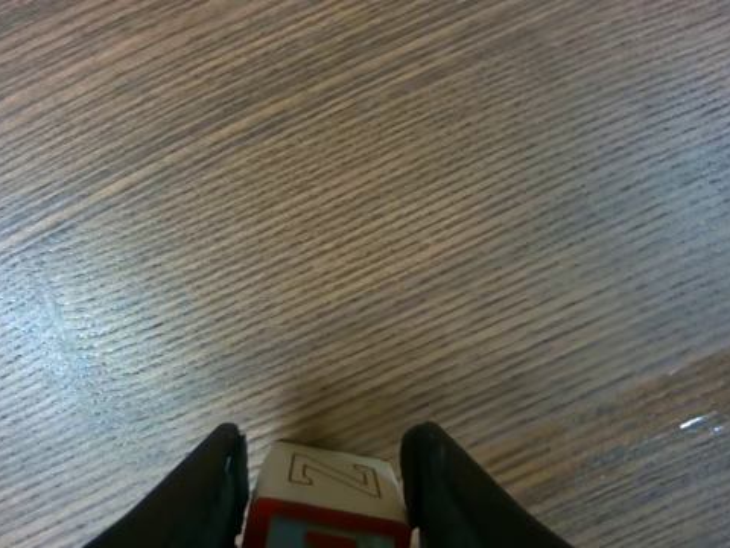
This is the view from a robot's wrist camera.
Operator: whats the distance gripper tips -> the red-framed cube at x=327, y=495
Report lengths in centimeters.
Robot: ~1.2 cm
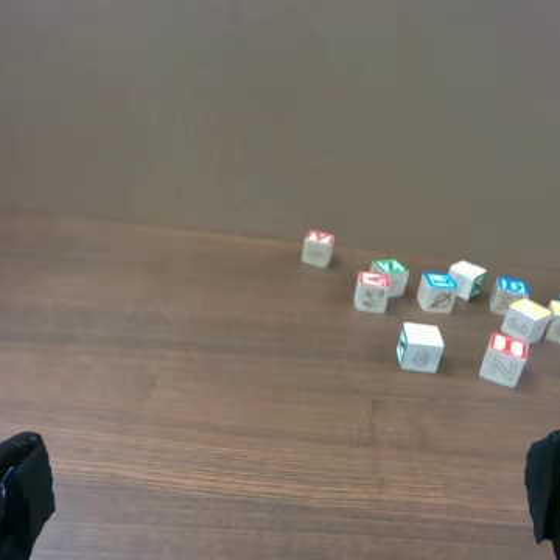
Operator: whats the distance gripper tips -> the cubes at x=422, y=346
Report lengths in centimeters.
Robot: ~33.4 cm
